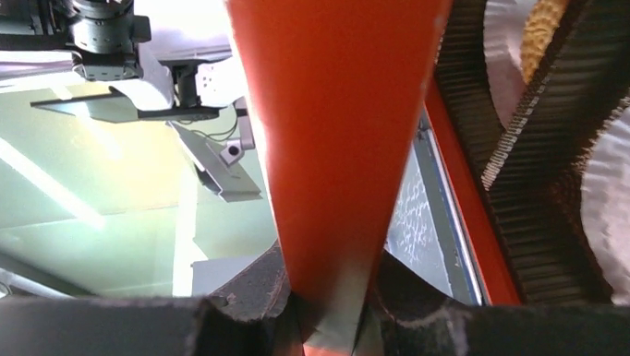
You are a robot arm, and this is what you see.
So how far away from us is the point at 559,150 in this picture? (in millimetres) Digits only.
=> 189
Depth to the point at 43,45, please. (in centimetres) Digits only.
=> 34.2
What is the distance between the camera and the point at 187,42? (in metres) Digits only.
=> 0.826
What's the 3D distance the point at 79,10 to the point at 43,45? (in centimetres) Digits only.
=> 5.3
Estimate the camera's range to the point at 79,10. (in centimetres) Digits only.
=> 31.9
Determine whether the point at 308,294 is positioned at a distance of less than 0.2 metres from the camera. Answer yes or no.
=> yes
